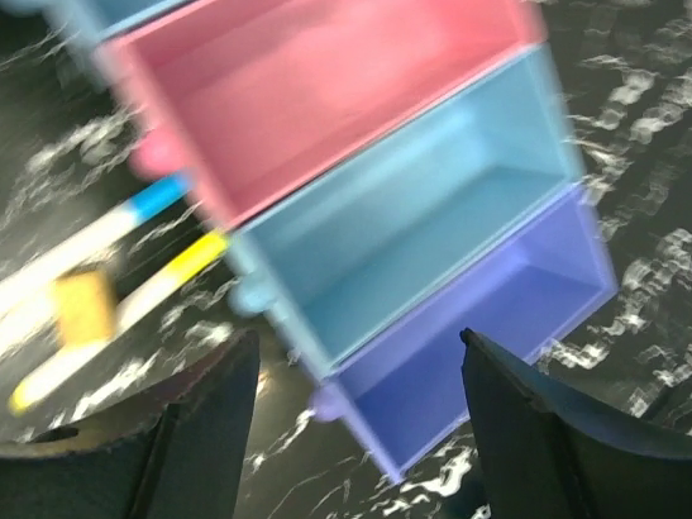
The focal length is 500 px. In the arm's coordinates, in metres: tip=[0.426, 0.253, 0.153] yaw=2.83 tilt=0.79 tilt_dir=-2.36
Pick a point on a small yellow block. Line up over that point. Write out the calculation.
Small yellow block: at (85, 303)
Going straight down, the gripper lands at: (295, 297)
Error right in the picture ~ -0.084 m
Error up in the picture ~ -0.006 m
Picture right, in the arm's axes = (cos(yaw), sin(yaw)) = (cos(2.83), sin(2.83)) = (-0.952, 0.307)
Picture up, in the arm's axes = (-sin(yaw), cos(yaw)) = (-0.307, -0.952)
Move = error right * picture right + error up * picture up = -0.084 * (-0.952, 0.307) + (-0.006) * (-0.307, -0.952) = (0.082, -0.020) m
Goal = tip + move = (0.426, 0.253) + (0.082, -0.020) = (0.508, 0.233) m
Distance to move = sqrt(0.082**2 + (-0.020)**2) = 0.084 m
Lined up already (within 0.02 m)? 0.084 >= 0.02, so no
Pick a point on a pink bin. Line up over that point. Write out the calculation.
Pink bin: at (276, 75)
Going straight down, the gripper lands at: (295, 297)
Error right in the picture ~ 0.013 m (as if seen from straight overhead; perspective puts the point's pixel left of the landing spot)
Error up in the picture ~ 0.101 m
Picture right, in the arm's axes = (cos(yaw), sin(yaw)) = (cos(2.83), sin(2.83)) = (-0.952, 0.307)
Picture up, in the arm's axes = (-sin(yaw), cos(yaw)) = (-0.307, -0.952)
Move = error right * picture right + error up * picture up = 0.013 * (-0.952, 0.307) + 0.101 * (-0.307, -0.952) = (-0.043, -0.092) m
Goal = tip + move = (0.426, 0.253) + (-0.043, -0.092) = (0.383, 0.161) m
Distance to move = sqrt((-0.043)**2 + (-0.092)**2) = 0.102 m
Lined up already (within 0.02 m)? 0.102 >= 0.02, so no
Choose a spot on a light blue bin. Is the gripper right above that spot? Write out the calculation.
Light blue bin: at (349, 252)
Going straight down, the gripper lands at: (295, 297)
Error right in the picture ~ 0.054 m
Error up in the picture ~ 0.007 m
Picture right, in the arm's axes = (cos(yaw), sin(yaw)) = (cos(2.83), sin(2.83)) = (-0.952, 0.307)
Picture up, in the arm's axes = (-sin(yaw), cos(yaw)) = (-0.307, -0.952)
Move = error right * picture right + error up * picture up = 0.054 * (-0.952, 0.307) + 0.007 * (-0.307, -0.952) = (-0.054, 0.010) m
Goal = tip + move = (0.426, 0.253) + (-0.054, 0.010) = (0.372, 0.263) m
Distance to move = sqrt((-0.054)**2 + 0.010**2) = 0.055 m
Lined up (within 0.02 m)? 0.055 >= 0.02, so no
